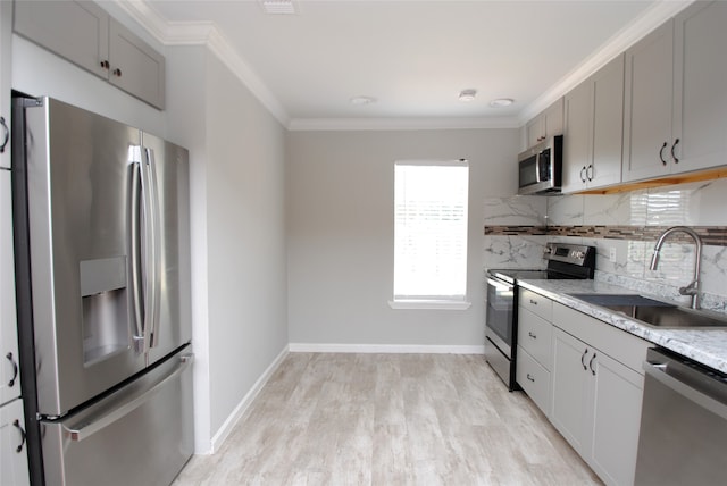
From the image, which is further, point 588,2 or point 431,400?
point 431,400

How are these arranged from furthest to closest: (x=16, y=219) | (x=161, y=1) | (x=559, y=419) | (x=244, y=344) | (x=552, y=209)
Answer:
(x=552, y=209), (x=244, y=344), (x=559, y=419), (x=161, y=1), (x=16, y=219)

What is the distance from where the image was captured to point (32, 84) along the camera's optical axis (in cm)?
129

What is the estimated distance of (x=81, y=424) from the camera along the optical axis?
1.34m

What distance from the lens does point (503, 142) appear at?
3.86 m

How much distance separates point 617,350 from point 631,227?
1.19 meters

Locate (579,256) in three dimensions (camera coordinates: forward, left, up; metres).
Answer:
(2.99, -1.82, -0.11)

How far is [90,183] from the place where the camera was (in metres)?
1.36

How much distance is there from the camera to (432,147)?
391cm

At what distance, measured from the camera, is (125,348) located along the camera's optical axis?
5.14ft

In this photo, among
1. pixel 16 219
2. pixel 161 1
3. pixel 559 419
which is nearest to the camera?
pixel 16 219

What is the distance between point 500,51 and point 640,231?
1.53 meters

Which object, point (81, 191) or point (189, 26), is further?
point (189, 26)

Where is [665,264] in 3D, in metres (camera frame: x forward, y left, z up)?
(2.20, -1.86, -0.13)

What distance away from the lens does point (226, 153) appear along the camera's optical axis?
7.66 feet

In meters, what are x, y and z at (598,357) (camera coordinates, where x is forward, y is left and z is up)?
(1.89, -1.25, -0.61)

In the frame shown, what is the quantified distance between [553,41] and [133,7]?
2357 mm

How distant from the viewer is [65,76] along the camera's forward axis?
1419 mm

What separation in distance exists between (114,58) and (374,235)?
9.03ft

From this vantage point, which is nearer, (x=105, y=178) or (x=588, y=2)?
(x=105, y=178)

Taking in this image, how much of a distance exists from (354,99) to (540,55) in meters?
1.51

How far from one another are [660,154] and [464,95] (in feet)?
5.25

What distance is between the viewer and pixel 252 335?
2.89m
